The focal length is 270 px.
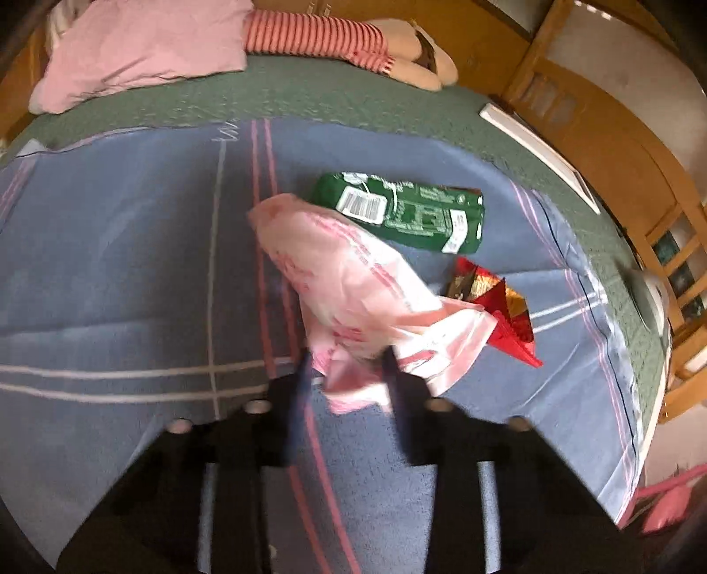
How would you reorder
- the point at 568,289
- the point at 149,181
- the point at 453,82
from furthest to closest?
the point at 453,82
the point at 568,289
the point at 149,181

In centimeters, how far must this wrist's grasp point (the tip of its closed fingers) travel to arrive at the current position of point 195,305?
8.9

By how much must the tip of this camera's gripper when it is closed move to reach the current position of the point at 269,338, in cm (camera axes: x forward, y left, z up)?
(0.5, 4.3, 1.0)

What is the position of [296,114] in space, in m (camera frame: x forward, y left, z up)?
(0.284, 0.067, 0.215)

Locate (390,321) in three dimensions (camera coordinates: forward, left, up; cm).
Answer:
(10.7, -1.6, -1.4)

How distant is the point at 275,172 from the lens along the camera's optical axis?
0.676 feet

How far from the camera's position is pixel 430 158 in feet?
0.965

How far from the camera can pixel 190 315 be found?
0.127 metres

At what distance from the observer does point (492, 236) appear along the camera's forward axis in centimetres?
24.1

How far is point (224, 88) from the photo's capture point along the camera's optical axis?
11.79 inches

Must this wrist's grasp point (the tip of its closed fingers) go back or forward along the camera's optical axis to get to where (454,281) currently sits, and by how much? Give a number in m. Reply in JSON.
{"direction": "forward", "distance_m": 0.055}

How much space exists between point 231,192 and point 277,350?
0.126m

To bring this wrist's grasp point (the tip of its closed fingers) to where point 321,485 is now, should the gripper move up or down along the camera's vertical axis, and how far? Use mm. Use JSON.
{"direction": "down", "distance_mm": 56}

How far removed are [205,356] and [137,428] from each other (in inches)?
2.19

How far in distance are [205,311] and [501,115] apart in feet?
3.520

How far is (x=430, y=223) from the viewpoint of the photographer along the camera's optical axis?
7.14 inches

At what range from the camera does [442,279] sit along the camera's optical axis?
0.189 m

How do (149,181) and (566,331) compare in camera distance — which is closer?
(149,181)

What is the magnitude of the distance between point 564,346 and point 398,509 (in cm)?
20.7

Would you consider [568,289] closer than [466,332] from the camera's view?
No

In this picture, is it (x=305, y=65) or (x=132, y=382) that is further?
(x=305, y=65)

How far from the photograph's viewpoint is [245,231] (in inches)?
6.54

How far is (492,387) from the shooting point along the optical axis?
0.152 metres

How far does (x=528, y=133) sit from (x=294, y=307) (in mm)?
1115

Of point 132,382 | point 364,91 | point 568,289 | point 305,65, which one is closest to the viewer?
point 132,382

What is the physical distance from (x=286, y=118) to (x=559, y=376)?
386 millimetres

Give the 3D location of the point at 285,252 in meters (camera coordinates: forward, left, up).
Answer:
(0.112, 0.027, 0.015)
